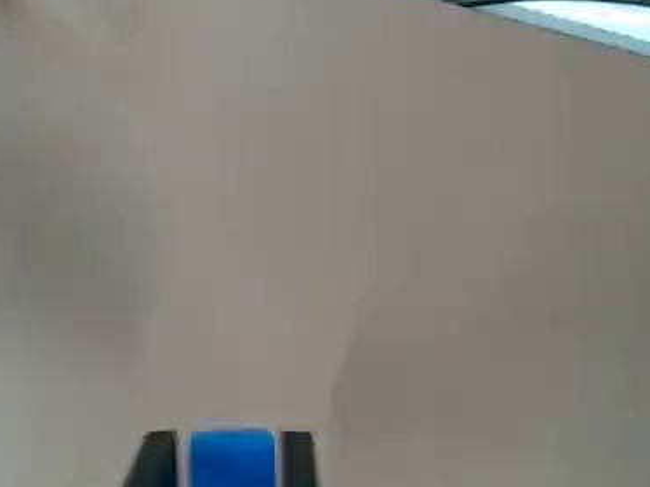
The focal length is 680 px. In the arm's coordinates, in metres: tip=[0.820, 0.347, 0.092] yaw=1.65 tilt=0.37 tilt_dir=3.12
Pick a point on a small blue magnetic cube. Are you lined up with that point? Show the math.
Small blue magnetic cube: pixel (230, 477)
Spot straight below the gripper: (233, 461)
Offset right in the picture ≈ 0.000 m
Offset up in the picture ≈ -0.002 m
Picture right, in the arm's axes = (cos(yaw), sin(yaw)) = (cos(1.65), sin(1.65)) = (-0.079, 0.997)
Picture up, in the arm's axes = (-sin(yaw), cos(yaw)) = (-0.997, -0.079)
Move = offset right · picture right + offset up · picture up = 0.000 · (-0.079, 0.997) + (-0.002) · (-0.997, -0.079) = (0.002, 0.000) m
New position = tip + move = (0.820, 0.347) + (0.002, 0.000) = (0.822, 0.347) m
Length of the move = √(0.002² + 0.000²) = 0.002 m
Lined up (within 0.02 m)? 0.002 < 0.02, so yes
